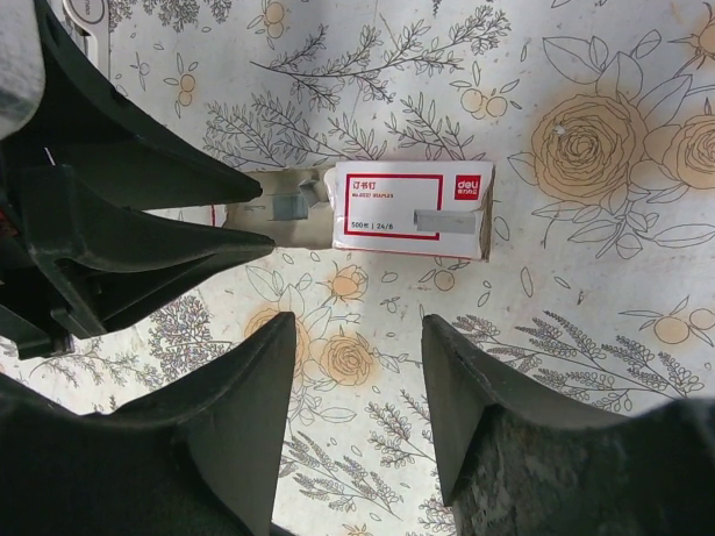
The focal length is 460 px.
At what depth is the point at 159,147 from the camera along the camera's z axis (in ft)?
0.52

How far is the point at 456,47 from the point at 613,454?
0.18 metres

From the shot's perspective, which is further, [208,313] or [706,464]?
[208,313]

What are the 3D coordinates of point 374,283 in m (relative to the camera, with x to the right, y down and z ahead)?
(0.008, 0.007, 0.216)

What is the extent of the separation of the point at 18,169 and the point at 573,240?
0.18 meters

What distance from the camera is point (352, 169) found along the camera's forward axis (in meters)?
0.20

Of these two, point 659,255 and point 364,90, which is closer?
point 659,255

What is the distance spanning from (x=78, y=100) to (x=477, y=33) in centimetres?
14.7

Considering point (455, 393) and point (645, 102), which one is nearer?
point (455, 393)

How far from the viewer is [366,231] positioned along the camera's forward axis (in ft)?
0.66

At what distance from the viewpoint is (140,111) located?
6.22 inches

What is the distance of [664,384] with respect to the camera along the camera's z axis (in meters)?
0.17

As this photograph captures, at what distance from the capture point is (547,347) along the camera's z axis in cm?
19.0

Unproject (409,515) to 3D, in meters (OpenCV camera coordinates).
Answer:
(0.026, 0.124, 0.227)

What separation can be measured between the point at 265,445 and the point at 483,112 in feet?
0.50

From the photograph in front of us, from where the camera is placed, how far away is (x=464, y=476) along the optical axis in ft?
0.29

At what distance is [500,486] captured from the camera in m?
0.07

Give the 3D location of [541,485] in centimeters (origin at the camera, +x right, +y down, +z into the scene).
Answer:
(2.2, 2.6, 5.4)

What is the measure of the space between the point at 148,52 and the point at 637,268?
0.861 ft

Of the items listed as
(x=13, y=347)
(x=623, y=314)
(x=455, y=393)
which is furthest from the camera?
(x=13, y=347)

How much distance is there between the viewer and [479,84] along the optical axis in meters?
0.19

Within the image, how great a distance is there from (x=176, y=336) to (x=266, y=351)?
7.30 inches

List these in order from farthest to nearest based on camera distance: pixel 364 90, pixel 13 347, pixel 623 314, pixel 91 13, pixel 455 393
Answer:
1. pixel 13 347
2. pixel 91 13
3. pixel 364 90
4. pixel 623 314
5. pixel 455 393
